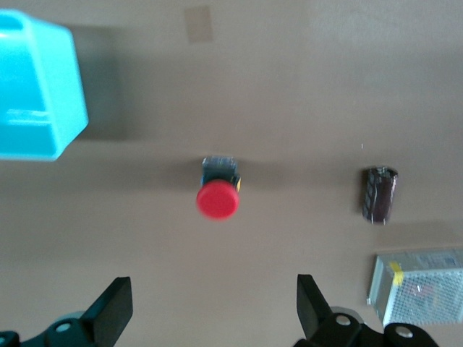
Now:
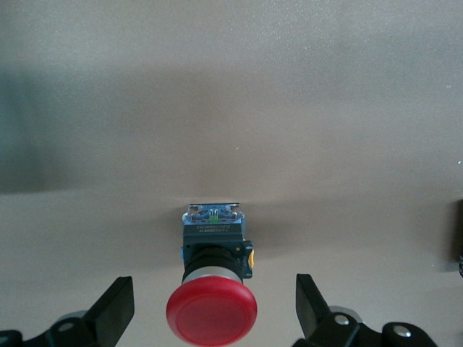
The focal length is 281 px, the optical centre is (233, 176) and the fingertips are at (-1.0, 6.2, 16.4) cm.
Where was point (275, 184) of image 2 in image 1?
[256, 149]
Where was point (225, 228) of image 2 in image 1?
[226, 168]
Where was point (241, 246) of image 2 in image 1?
[234, 176]
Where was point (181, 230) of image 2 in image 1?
[201, 170]
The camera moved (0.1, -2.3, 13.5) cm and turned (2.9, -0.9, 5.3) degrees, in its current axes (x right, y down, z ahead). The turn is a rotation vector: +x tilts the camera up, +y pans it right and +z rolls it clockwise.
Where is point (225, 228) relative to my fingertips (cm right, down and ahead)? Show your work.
In image 1: (226, 168)
Lens distortion: small
Corrected for the turn = (226, 168) rotated by (-2.9, 0.9, -5.3) degrees = (230, 183)
Disparity in y = 183 - 228 = -45 px
Pixels from centre = 183 - 176 = 7 px
Depth = (focal length × move down - pixels from centre × move ahead) / disparity = (281 × (-2.3) - 7 × 13.5) / (-45) = (-646.3 - 94.5) / (-45) = -740.8 / (-45) = 16.5 cm
Right of the camera = (x - centre x) × depth / focal length = (225 - 233) × 16.5 / 281 = -0.5 cm
Down from the camera = (y - centre y) × depth / focal length = (228 - 176) × 16.5 / 281 = 3.1 cm
Offset = (right, down, depth) - fingertips = (-0.5, 3.1, 16.5) - (-1.0, 6.2, 16.4) = (0.5, -3.1, 0.1) cm
Between the fingers? no
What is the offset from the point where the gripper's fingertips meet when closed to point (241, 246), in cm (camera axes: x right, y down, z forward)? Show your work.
In image 1: (234, 176)
Lens distortion: small
Corrected for the turn = (234, 176) rotated by (-2.9, 0.9, -5.3) degrees = (239, 190)
Disparity in y = 190 - 246 = -56 px
Pixels from centre = 190 - 176 = 14 px
Depth = (focal length × move down - pixels from centre × move ahead) / disparity = (281 × (-2.3) - 14 × 13.5) / (-56) = (-646.3 - 189) / (-56) = -835.3 / (-56) = 14.9 cm
Right of the camera = (x - centre x) × depth / focal length = (241 - 233) × 14.9 / 281 = 0.4 cm
Down from the camera = (y - centre y) × depth / focal length = (246 - 176) × 14.9 / 281 = 3.7 cm
Offset = (right, down, depth) - fingertips = (0.4, 3.7, 14.9) - (-1.0, 6.2, 16.4) = (1.4, -2.5, -1.5) cm
Between the fingers? no
